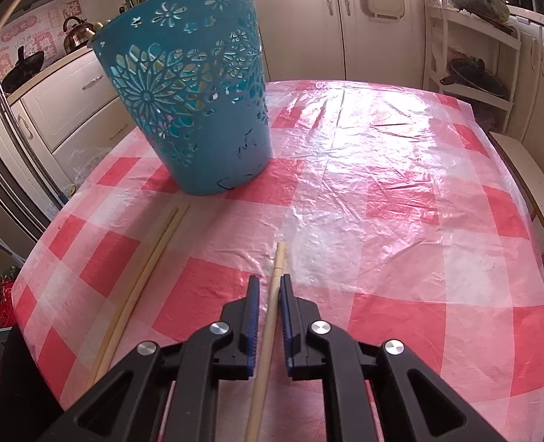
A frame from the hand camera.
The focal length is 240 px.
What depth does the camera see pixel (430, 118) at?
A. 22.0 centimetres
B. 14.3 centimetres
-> A
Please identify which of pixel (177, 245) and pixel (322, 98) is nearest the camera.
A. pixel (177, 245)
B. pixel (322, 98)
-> A
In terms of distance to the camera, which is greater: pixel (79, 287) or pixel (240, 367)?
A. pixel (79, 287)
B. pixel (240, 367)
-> A
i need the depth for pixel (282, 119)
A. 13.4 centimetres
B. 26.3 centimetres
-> B
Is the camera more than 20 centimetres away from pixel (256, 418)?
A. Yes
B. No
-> B
